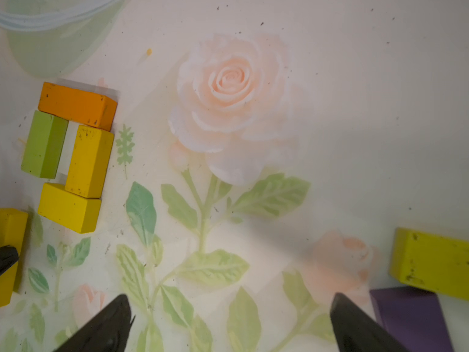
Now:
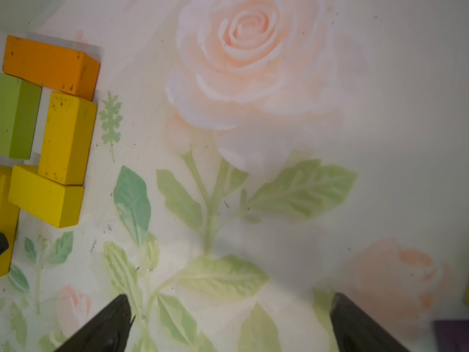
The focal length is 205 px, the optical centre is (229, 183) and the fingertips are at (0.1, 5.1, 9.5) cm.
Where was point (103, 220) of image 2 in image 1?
[116, 226]
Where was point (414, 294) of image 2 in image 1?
[355, 271]
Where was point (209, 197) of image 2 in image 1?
[203, 204]
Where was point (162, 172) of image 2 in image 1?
[165, 186]
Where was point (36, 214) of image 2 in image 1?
[61, 222]
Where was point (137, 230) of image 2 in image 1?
[145, 233]
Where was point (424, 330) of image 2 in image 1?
[364, 297]
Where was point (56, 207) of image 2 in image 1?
[79, 216]
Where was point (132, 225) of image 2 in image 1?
[140, 229]
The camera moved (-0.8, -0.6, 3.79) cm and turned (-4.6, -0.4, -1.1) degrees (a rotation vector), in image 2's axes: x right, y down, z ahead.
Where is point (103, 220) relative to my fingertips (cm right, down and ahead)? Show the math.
In image 1: (116, 226)
Lens distortion: small
Corrected for the turn = (116, 226) rotated by (4.6, 0.4, 1.1) degrees = (119, 207)
Parallax in x = 119 - 103 = 16 px
Pixels from centre = 119 - 229 = -110 px
Depth = (focal length * move right - pixels from centre * move ahead) / parallax = (205 * (-0.8) - (-110) * 3.79) / 16 = (-164 - (-416.9)) / 16 = 252.9 / 16 = 15.8 cm
Right of the camera ~ -9.8 cm
Down from the camera ~ 2.6 cm
Offset = (right, down, depth) - fingertips = (-9.8, 2.6, 15.8) - (0.1, 5.1, 9.5) = (-9.9, -2.5, 6.3) cm
Between the fingers? no
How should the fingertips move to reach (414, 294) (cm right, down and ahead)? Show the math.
In image 1: (355, 271)
Lens distortion: small
Corrected for the turn = (355, 271) rotated by (4.6, 0.4, 1.1) degrees = (352, 255)
Parallax in x = 352 - 414 = -62 px
Pixels from centre = 352 - 229 = 123 px
Depth = (focal length * move right - pixels from centre * move ahead) / parallax = (205 * (-0.8) - 123 * 3.79) / (-62) = (-164 - 466.17) / (-62) = -630.17 / (-62) = 10.2 cm
Right of the camera ~ 9.3 cm
Down from the camera ~ 5.2 cm
Offset = (right, down, depth) - fingertips = (9.3, 5.2, 10.2) - (0.1, 5.1, 9.5) = (9.2, 0.1, 0.7) cm
Between the fingers? no
